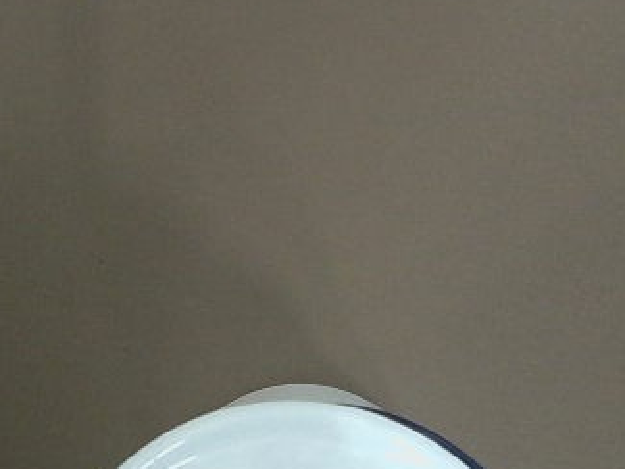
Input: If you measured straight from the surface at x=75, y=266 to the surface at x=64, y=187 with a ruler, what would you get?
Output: Approximately 2.9 cm.
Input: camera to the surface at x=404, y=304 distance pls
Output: Approximately 32.1 cm.
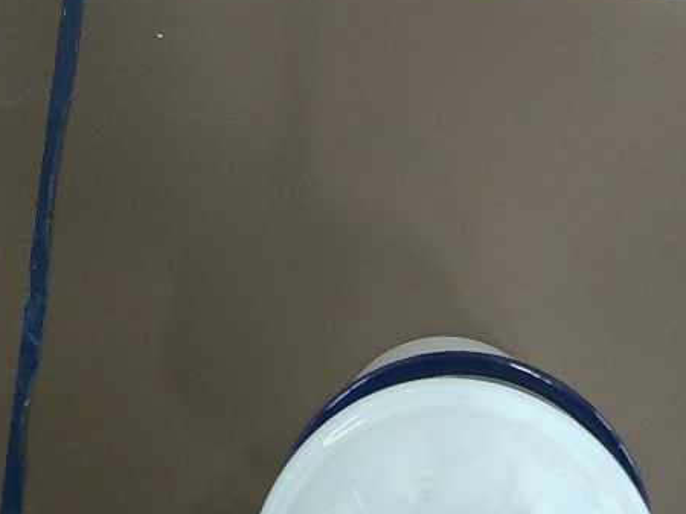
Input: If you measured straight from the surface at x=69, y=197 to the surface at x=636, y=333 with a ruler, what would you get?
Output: Approximately 25.5 cm.
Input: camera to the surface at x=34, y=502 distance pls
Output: Approximately 32.4 cm.
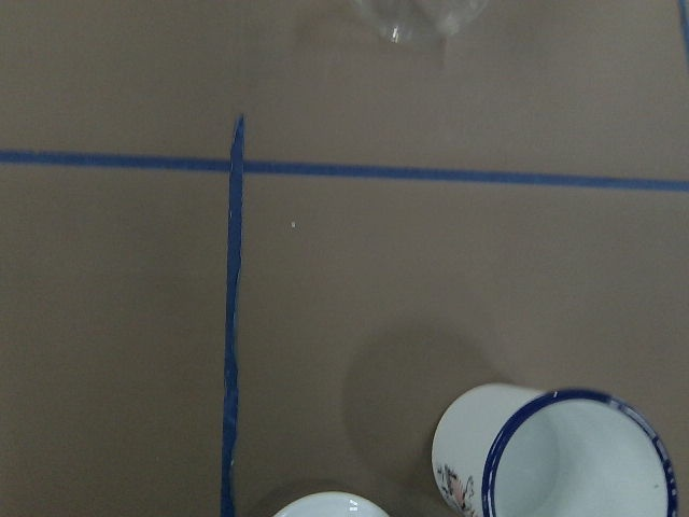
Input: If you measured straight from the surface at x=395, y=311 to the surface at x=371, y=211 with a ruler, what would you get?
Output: Approximately 7.8 cm.
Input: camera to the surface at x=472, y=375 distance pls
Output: Approximately 37.1 cm.
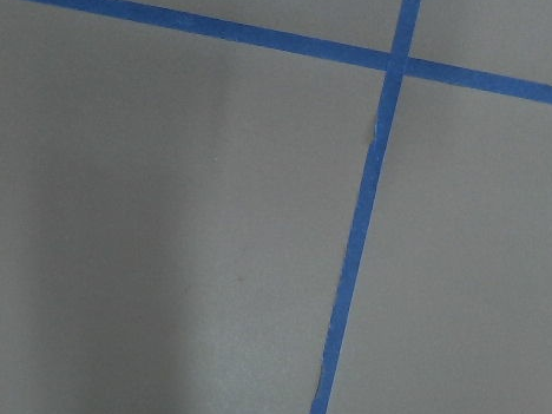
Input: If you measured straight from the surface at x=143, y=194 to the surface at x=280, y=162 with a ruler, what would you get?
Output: Approximately 8.1 cm.
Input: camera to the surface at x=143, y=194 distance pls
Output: Approximately 31.2 cm.
